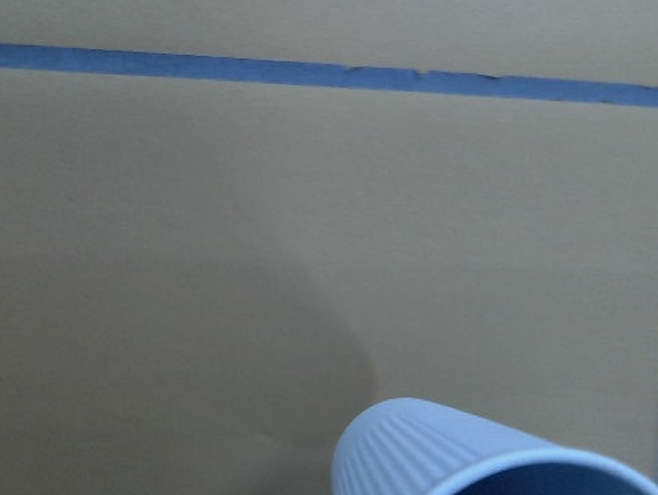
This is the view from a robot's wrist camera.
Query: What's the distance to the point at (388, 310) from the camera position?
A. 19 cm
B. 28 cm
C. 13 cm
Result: B
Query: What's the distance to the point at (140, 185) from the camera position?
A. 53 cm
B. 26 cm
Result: B
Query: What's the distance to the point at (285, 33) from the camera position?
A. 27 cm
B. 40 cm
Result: A
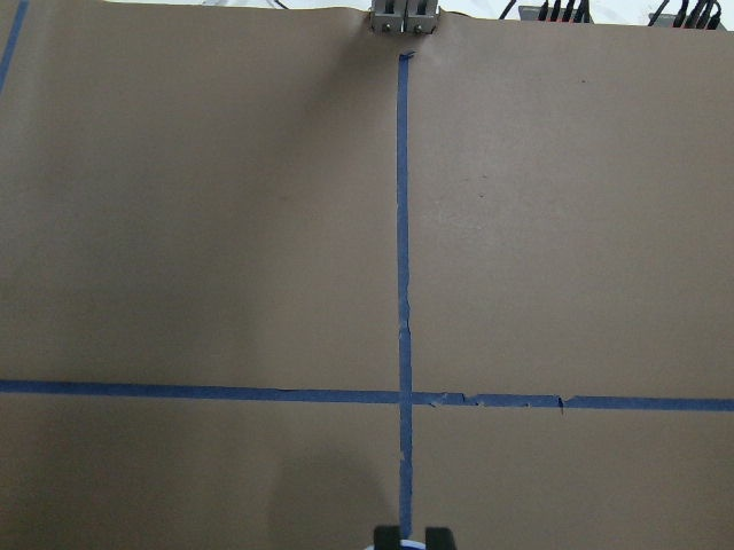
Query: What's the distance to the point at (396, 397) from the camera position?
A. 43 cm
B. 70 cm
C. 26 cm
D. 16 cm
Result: A
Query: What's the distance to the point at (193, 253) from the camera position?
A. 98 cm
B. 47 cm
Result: B
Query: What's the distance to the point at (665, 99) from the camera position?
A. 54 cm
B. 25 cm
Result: A
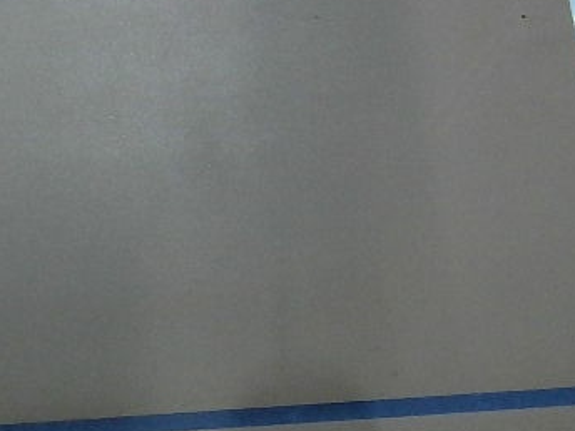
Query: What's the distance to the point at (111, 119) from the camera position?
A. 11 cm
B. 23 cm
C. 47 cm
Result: C
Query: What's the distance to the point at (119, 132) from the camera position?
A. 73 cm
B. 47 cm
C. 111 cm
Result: B
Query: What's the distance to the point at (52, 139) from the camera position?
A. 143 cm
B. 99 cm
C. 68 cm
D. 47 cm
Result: D
